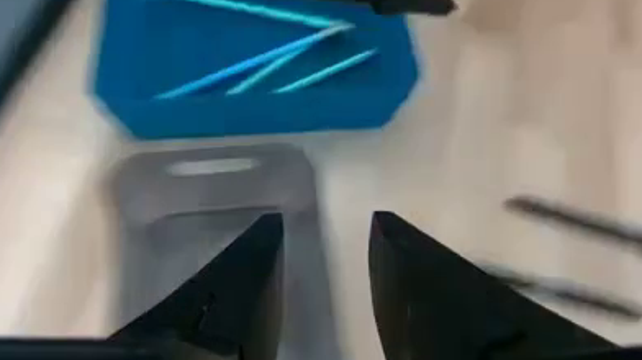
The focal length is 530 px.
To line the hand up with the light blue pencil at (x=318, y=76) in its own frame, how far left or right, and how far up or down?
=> right: 22 mm, then down: 51 mm
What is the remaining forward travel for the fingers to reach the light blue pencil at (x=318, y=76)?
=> around 376 mm
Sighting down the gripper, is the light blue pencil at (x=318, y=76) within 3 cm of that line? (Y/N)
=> N
